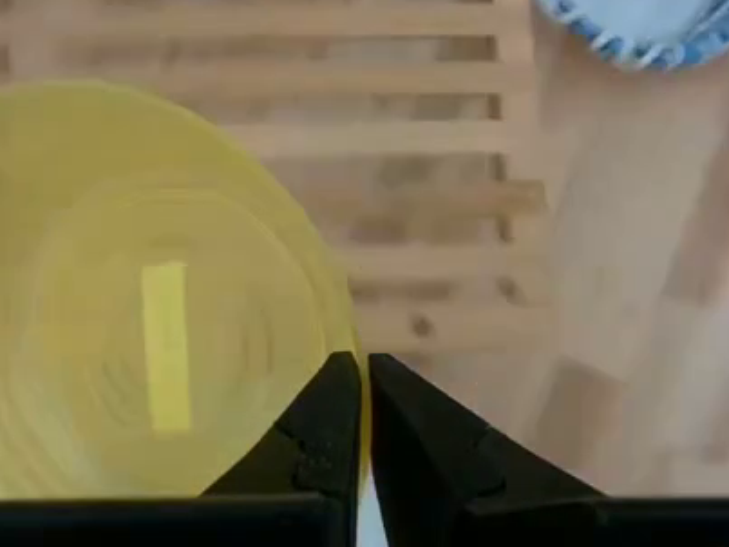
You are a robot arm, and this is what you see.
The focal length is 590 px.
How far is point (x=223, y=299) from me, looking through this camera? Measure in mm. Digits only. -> 137
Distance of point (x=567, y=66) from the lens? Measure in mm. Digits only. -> 463
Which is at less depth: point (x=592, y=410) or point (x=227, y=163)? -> point (x=227, y=163)
